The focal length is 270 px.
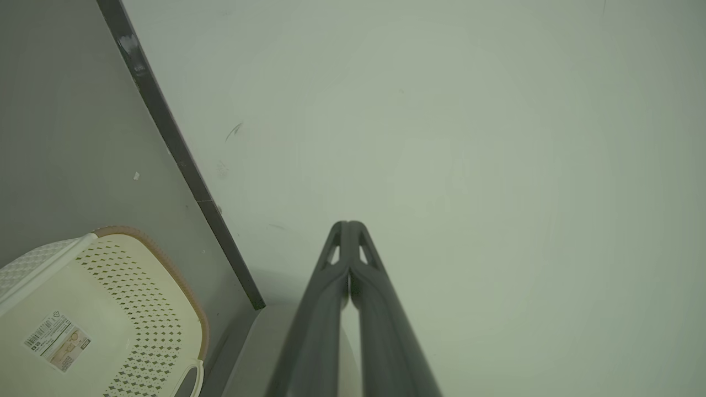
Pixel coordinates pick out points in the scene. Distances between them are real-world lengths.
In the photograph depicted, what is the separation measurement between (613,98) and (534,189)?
20.2 centimetres

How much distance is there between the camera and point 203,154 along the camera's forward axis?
586 millimetres

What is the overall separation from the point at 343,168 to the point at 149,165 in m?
0.389

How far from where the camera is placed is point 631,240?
0.566 metres

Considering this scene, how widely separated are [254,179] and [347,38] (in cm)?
35.1

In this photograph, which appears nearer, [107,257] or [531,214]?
[107,257]

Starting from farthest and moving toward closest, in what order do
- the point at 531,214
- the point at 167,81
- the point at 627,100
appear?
1. the point at 531,214
2. the point at 167,81
3. the point at 627,100

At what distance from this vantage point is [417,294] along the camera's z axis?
736 millimetres

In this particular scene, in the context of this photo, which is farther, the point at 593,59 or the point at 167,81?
the point at 167,81

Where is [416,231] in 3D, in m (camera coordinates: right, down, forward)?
(0.152, 0.097, 0.629)

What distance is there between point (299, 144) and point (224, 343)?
0.548m

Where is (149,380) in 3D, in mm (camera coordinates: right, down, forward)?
(-325, 307, 407)

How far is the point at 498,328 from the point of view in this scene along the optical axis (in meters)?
0.768

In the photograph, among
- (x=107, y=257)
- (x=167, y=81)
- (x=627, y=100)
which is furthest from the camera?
(x=167, y=81)

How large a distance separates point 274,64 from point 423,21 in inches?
10.24

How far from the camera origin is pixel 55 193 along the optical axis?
0.368m

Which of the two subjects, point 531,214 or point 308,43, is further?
point 531,214

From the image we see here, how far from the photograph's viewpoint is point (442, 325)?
0.791 m

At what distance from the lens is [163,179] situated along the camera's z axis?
55.9 cm

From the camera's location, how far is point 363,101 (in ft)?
1.614

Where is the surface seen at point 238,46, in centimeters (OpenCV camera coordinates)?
(-19.8, -25.3, 46.6)

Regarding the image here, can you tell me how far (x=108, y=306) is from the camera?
416 millimetres

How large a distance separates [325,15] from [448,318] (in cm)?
80.4
